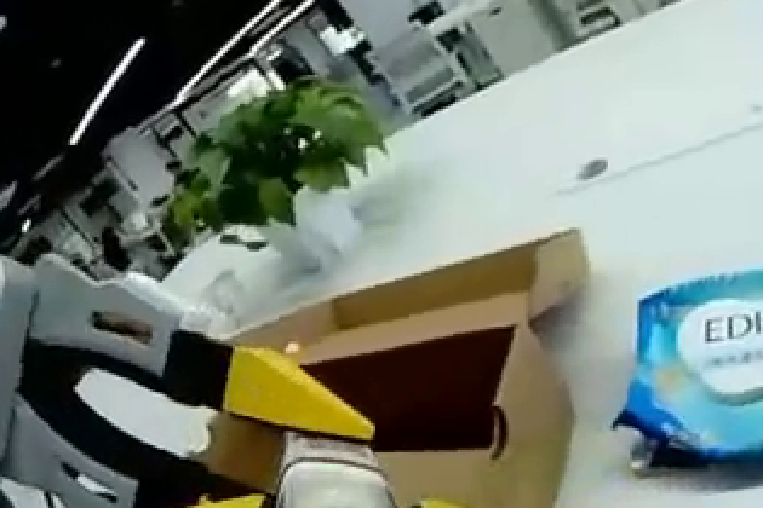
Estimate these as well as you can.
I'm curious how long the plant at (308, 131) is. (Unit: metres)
0.37 metres
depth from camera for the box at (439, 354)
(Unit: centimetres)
32 centimetres
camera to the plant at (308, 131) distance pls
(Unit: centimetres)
76 centimetres
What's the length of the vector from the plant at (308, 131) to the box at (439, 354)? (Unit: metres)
0.52 metres
